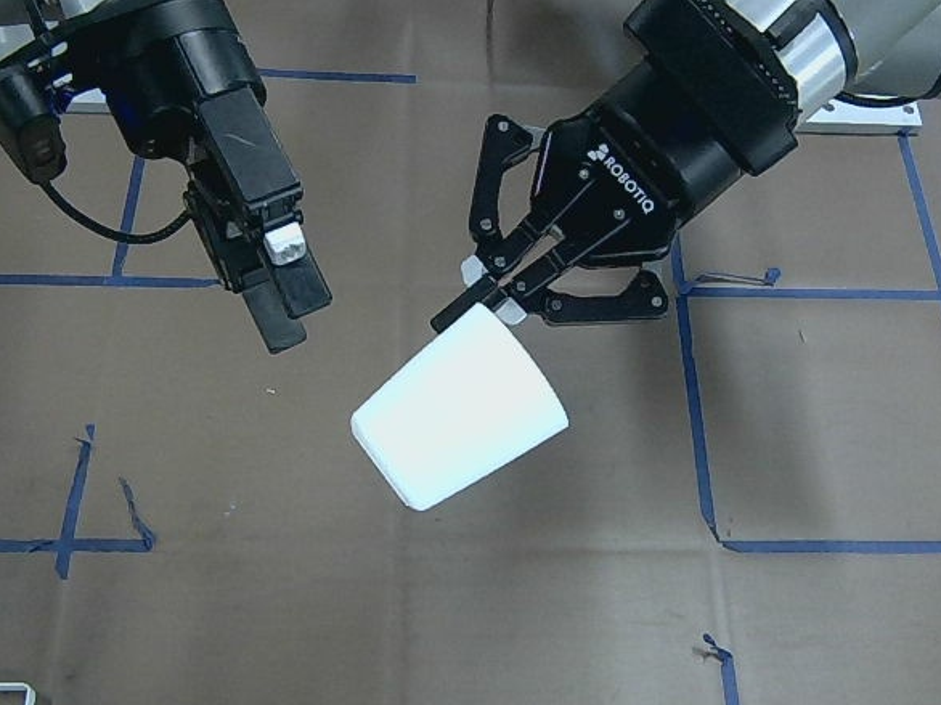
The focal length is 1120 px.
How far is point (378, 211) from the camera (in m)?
1.003
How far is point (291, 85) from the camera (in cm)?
108.2
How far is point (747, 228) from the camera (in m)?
1.028
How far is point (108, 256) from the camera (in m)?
0.974
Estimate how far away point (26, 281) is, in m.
0.954
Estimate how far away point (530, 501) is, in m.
0.877
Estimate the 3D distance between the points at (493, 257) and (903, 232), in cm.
63.4
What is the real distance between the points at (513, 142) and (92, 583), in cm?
49.8
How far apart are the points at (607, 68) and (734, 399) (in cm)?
37.9
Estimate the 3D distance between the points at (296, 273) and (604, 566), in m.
0.432
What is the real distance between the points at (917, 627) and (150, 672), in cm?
56.6
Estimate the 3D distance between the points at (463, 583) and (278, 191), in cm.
42.1
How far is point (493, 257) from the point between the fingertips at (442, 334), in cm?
4.5
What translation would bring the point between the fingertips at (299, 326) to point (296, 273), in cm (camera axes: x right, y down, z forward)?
0.8, -2.2, -5.4
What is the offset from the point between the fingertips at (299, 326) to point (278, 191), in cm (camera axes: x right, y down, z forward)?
0.2, -5.7, -6.7
